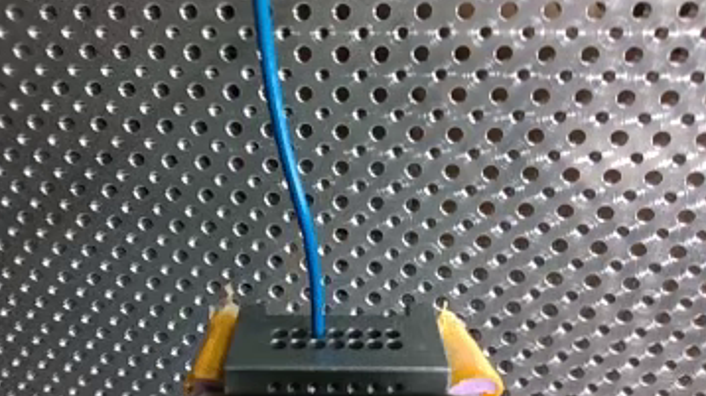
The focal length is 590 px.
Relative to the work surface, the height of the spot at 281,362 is twenty-three centimetres.
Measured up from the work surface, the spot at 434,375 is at twenty-three centimetres.
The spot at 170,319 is zero centimetres above the work surface.
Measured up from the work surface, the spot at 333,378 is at twenty-three centimetres.
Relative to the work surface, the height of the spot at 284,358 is twenty-three centimetres.
